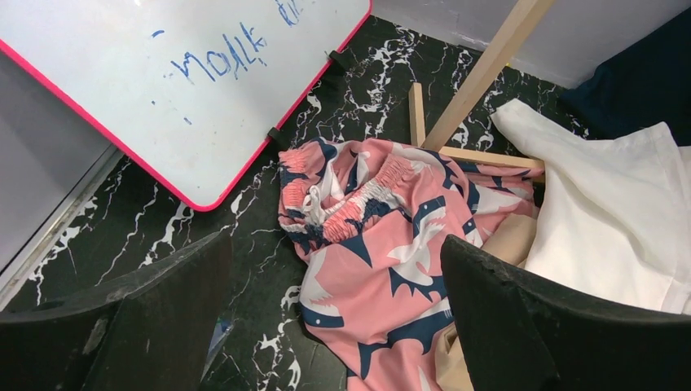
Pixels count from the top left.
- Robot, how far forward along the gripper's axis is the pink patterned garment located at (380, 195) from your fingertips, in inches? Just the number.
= 6.3
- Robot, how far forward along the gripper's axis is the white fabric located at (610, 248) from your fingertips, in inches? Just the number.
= 4.8
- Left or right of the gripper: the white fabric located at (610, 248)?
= right
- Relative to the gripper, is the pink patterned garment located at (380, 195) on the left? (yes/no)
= no
